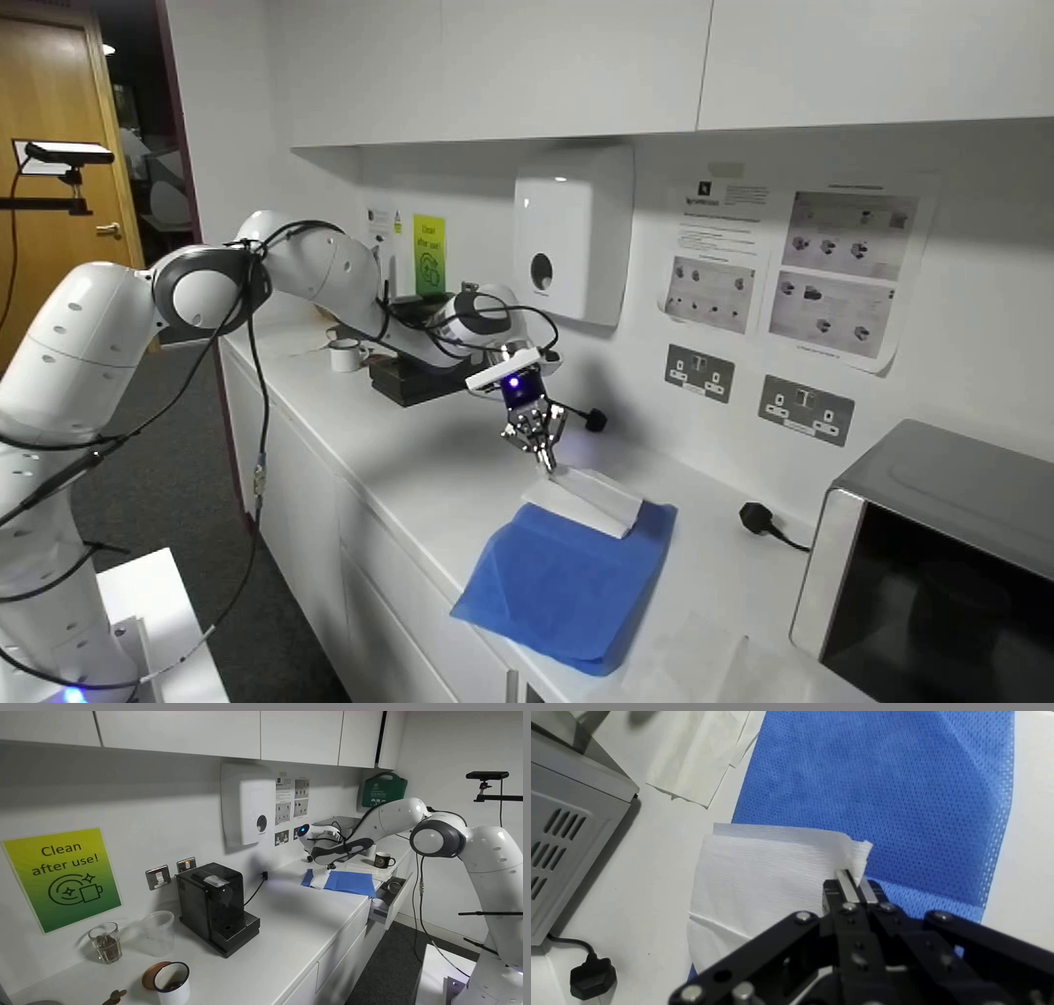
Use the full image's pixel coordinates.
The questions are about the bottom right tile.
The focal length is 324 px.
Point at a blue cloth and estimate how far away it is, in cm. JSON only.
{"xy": [865, 768], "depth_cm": 30.8}
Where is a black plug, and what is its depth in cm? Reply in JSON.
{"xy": [593, 976], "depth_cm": 39.1}
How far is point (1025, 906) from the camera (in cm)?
21.8
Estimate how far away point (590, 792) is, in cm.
41.6
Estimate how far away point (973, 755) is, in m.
0.259
